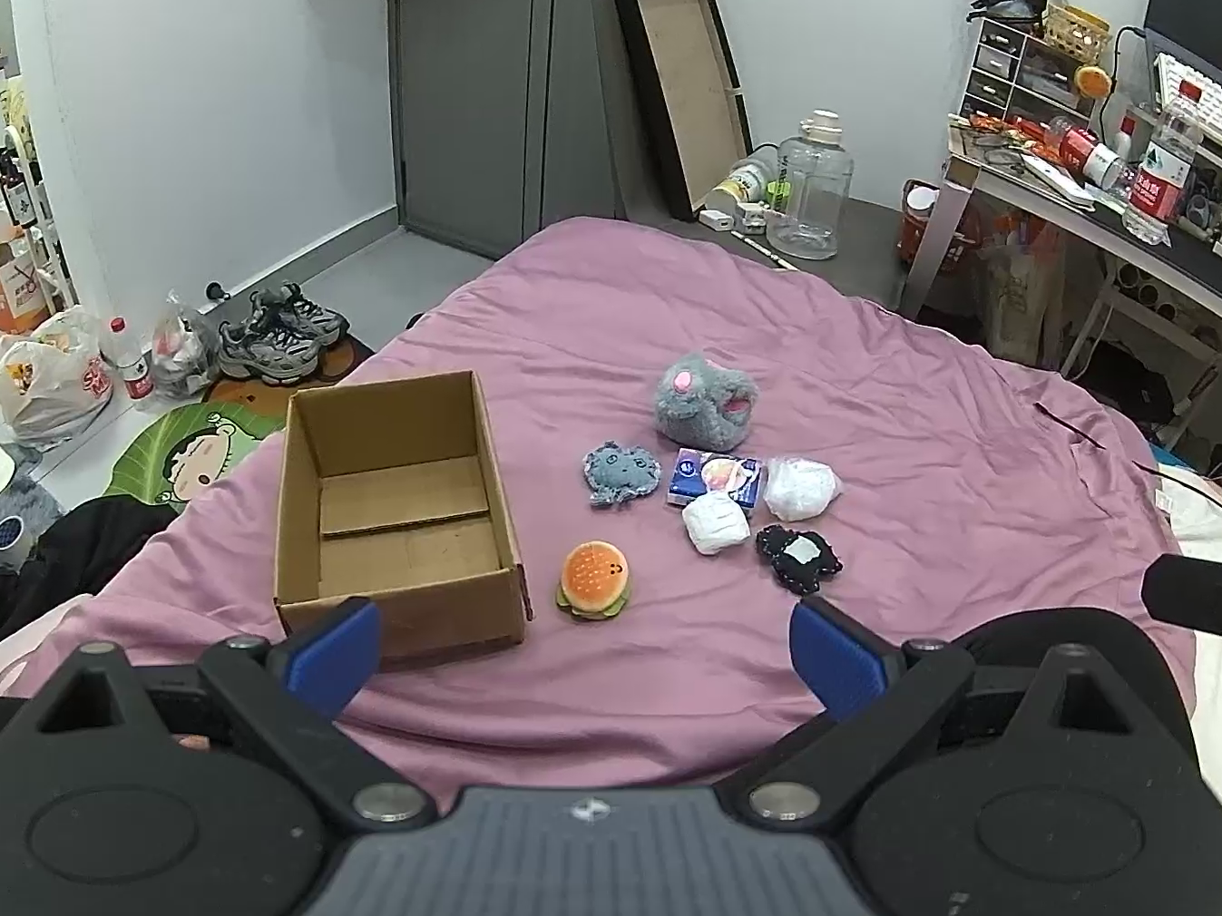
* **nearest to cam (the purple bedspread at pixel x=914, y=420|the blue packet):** The blue packet.
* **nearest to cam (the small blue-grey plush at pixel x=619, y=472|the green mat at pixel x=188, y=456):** The small blue-grey plush.
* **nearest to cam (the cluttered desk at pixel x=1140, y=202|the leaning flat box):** The cluttered desk.
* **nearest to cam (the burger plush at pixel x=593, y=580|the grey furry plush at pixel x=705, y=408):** The burger plush.
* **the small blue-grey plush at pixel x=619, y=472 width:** 2.5 inches.
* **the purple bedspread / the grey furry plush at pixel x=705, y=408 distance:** 9.9 inches.
